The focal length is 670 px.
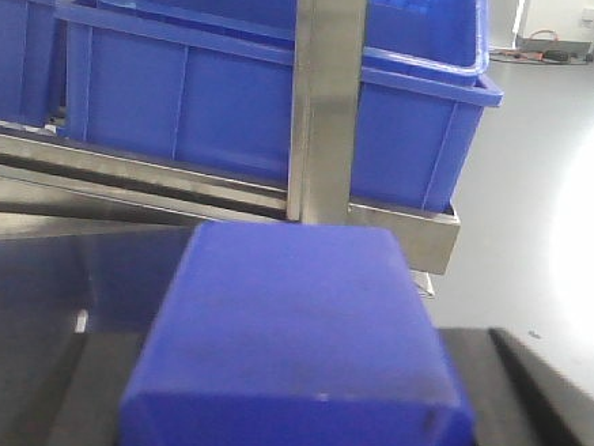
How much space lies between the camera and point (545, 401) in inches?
3.53

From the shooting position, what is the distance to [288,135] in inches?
29.15

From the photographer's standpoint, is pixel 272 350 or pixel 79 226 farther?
pixel 79 226

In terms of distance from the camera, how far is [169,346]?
0.086 meters

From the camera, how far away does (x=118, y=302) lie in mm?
574

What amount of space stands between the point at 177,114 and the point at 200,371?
0.655 m

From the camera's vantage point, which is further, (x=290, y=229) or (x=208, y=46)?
(x=208, y=46)

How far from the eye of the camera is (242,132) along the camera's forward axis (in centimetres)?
73.1

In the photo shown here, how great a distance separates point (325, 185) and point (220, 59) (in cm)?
17.1

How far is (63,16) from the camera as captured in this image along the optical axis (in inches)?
26.41

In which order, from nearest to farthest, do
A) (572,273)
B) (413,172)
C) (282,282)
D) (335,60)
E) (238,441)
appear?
(238,441)
(282,282)
(335,60)
(413,172)
(572,273)

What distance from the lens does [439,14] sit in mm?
1009

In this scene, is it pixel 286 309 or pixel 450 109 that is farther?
pixel 450 109

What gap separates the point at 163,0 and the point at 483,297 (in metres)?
1.470

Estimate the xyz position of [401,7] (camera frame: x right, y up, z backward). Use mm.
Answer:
(162, 336, -1042)

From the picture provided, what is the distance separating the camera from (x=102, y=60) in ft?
2.265

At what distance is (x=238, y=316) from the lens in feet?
0.306

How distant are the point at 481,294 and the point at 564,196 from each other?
89.2 centimetres

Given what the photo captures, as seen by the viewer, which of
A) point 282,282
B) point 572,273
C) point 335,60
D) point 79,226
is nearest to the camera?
point 282,282

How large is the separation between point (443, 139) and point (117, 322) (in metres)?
0.407

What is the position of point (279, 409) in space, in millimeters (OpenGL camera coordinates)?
(-2, -21, -76)

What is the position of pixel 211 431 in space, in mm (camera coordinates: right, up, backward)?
(-10, -23, -77)

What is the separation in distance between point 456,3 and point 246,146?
0.403 metres
